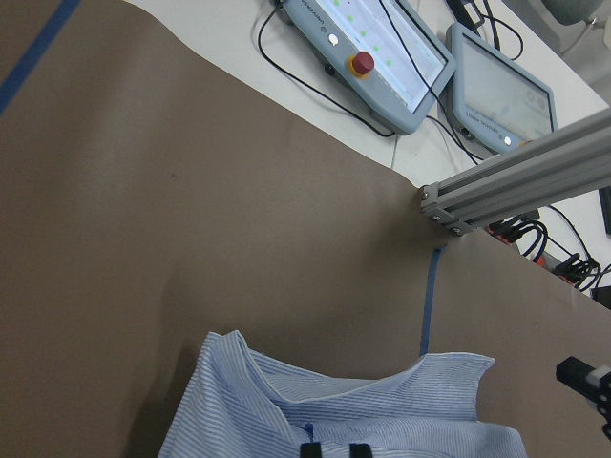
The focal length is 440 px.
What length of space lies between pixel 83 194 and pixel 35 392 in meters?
0.126

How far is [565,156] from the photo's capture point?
35.3 centimetres

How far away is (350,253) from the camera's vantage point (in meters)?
0.412

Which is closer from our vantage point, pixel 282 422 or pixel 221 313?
pixel 282 422

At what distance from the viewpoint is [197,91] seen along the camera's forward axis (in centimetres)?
36.9

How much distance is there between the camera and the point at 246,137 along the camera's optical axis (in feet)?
1.259

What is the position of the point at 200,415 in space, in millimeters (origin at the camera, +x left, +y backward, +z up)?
(63, -263, -109)

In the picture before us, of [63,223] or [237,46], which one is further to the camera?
[237,46]

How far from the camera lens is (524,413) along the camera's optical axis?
486 millimetres

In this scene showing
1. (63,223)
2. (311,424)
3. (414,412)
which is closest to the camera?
(63,223)

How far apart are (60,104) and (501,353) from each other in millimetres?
483

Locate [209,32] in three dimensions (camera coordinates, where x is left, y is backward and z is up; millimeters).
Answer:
(114, -524, 235)

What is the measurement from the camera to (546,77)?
0.993m

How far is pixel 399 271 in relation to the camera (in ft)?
1.443

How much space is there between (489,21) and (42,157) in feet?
2.950

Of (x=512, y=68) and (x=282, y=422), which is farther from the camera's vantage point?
(x=512, y=68)

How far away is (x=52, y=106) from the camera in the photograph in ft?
0.993

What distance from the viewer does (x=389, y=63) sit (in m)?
0.645

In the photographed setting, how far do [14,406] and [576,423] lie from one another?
582 millimetres

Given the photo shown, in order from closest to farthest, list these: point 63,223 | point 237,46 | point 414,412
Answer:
point 63,223
point 414,412
point 237,46

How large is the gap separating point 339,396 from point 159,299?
144mm

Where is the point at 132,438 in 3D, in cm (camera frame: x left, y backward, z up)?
(10.8, -27.6, -12.9)

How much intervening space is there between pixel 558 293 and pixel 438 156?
262mm
